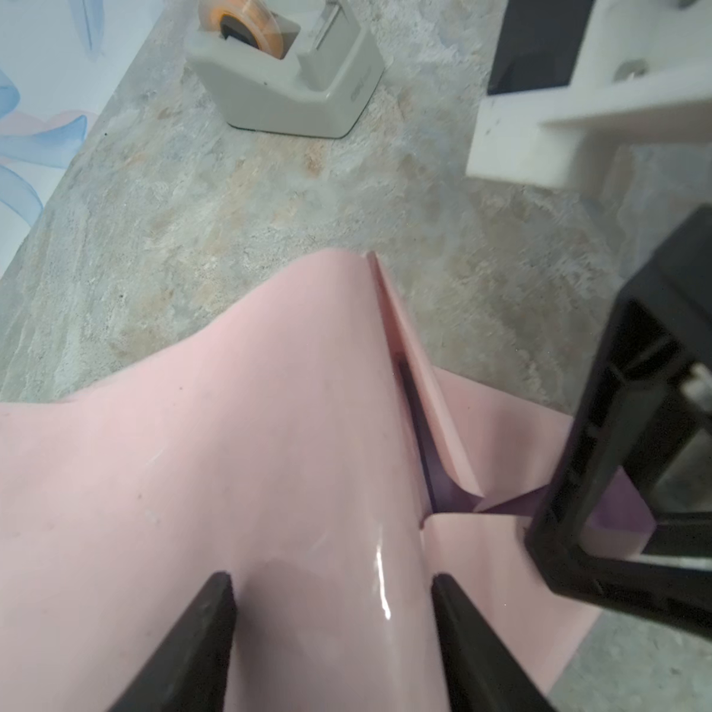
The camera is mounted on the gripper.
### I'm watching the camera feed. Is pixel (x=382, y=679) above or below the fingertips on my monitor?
below

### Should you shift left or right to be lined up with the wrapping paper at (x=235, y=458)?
left

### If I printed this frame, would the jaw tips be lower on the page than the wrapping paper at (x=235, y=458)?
yes

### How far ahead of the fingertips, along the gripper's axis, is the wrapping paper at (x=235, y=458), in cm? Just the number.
2.6

